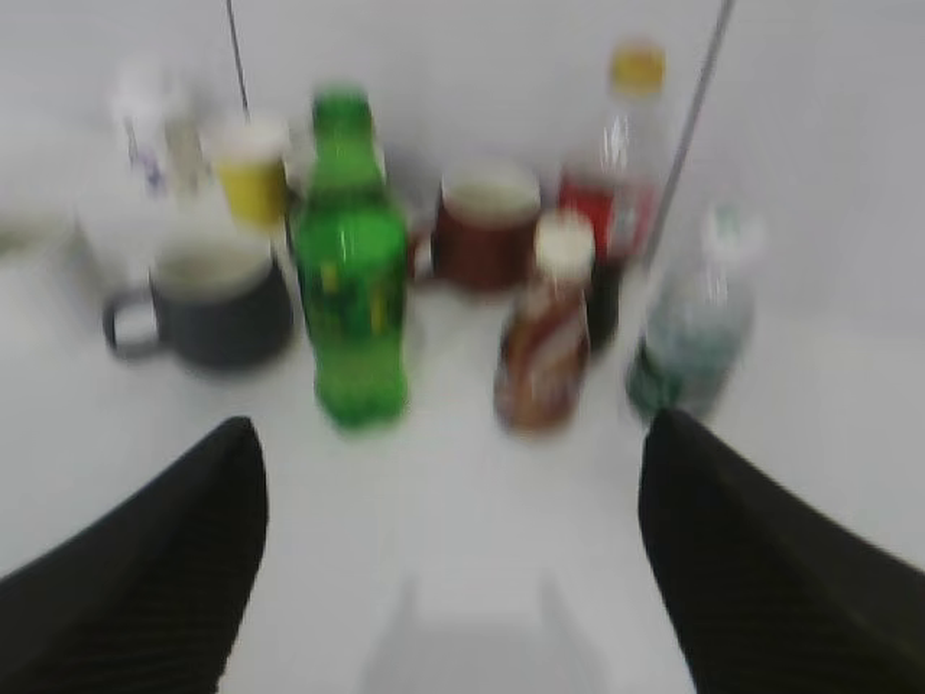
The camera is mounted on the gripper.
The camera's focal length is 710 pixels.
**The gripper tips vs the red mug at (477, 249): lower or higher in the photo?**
lower

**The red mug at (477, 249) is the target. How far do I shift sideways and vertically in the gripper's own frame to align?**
1.6 cm to the right; 5.9 cm down

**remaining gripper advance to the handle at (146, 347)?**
~24.7 cm

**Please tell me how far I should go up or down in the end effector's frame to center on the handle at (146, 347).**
9.8 cm down

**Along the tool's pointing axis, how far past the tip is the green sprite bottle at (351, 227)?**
~15.9 cm

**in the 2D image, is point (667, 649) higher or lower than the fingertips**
lower

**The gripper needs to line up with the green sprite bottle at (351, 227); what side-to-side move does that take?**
3.7 cm to the left

